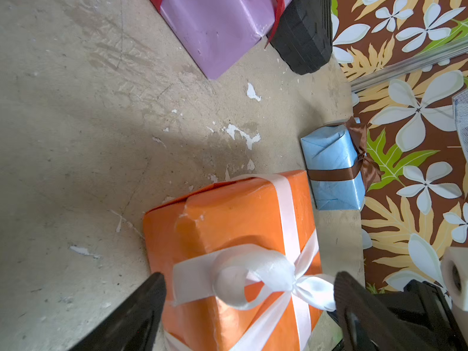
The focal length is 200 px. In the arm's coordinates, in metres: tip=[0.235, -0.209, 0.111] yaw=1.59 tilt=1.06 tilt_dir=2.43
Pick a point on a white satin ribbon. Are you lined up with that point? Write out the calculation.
White satin ribbon: at (217, 273)
Where the gripper would land, going straight down: (238, 280)
Gap right in the image ≈ -0.007 m
Gap up in the image ≈ 0.003 m
Image right, in the arm's axes = (cos(yaw), sin(yaw)) = (cos(1.59), sin(1.59)) = (-0.019, 1.000)
Image up, in the arm's axes = (-sin(yaw), cos(yaw)) = (-1.000, -0.019)
Move = gap right × image right + gap up × image up = -0.007 × (-0.019, 1.000) + 0.003 × (-1.000, -0.019) = (-0.003, -0.007) m
New position = tip + move = (0.235, -0.209) + (-0.003, -0.007) = (0.232, -0.216) m
Length of the move = √((-0.003)² + (-0.007)²) = 0.008 m
Lined up (within 0.02 m)? 0.008 < 0.02, so yes
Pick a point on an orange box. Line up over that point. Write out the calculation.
Orange box: at (229, 214)
Where the gripper would land, going straight down: (238, 280)
Gap right in the image ≈ 0.005 m (as if seen from straight overhead; perspective puts the point's pixel left of the landing spot)
Gap up in the image ≈ 0.032 m
Image right, in the arm's axes = (cos(yaw), sin(yaw)) = (cos(1.59), sin(1.59)) = (-0.019, 1.000)
Image up, in the arm's axes = (-sin(yaw), cos(yaw)) = (-1.000, -0.019)
Move = gap right × image right + gap up × image up = 0.005 × (-0.019, 1.000) + 0.032 × (-1.000, -0.019) = (-0.032, 0.004) m
New position = tip + move = (0.235, -0.209) + (-0.032, 0.004) = (0.203, -0.205) m
Length of the move = √((-0.032)² + 0.004²) = 0.032 m
Lined up already (within 0.02 m)? 0.032 ≥ 0.02, so no
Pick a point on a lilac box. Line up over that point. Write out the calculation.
Lilac box: at (217, 25)
Where the gripper would land, going straight down: (238, 280)
Gap right in the image ≈ 0.006 m (as if seen from straight overhead; perspective puts the point's pixel left of the landing spot)
Gap up in the image ≈ 0.180 m
Image right, in the arm's axes = (cos(yaw), sin(yaw)) = (cos(1.59), sin(1.59)) = (-0.019, 1.000)
Image up, in the arm's axes = (-sin(yaw), cos(yaw)) = (-1.000, -0.019)
Move = gap right × image right + gap up × image up = 0.006 × (-0.019, 1.000) + 0.180 × (-1.000, -0.019) = (-0.180, 0.003) m
New position = tip + move = (0.235, -0.209) + (-0.180, 0.003) = (0.055, -0.206) m
Length of the move = √((-0.180)² + 0.003²) = 0.180 m
Lined up already (within 0.02 m)? 0.180 ≥ 0.02, so no
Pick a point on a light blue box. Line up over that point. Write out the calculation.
Light blue box: at (328, 148)
Where the gripper would land, going straight down: (238, 280)
Gap right in the image ≈ 0.245 m
Gap up in the image ≈ 0.138 m
Image right, in the arm's axes = (cos(yaw), sin(yaw)) = (cos(1.59), sin(1.59)) = (-0.019, 1.000)
Image up, in the arm's axes = (-sin(yaw), cos(yaw)) = (-1.000, -0.019)
Move = gap right × image right + gap up × image up = 0.245 × (-0.019, 1.000) + 0.138 × (-1.000, -0.019) = (-0.143, 0.242) m
New position = tip + move = (0.235, -0.209) + (-0.143, 0.242) = (0.092, 0.033) m
Length of the move = √((-0.143)² + 0.242²) = 0.281 m
Lined up already (within 0.02 m)? 0.281 ≥ 0.02, so no
